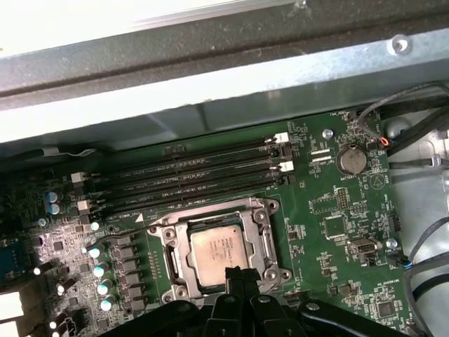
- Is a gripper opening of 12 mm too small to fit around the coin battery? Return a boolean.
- true
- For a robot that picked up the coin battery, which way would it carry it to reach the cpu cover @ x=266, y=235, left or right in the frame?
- left
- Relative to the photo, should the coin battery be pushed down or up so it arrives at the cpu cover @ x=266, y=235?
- down
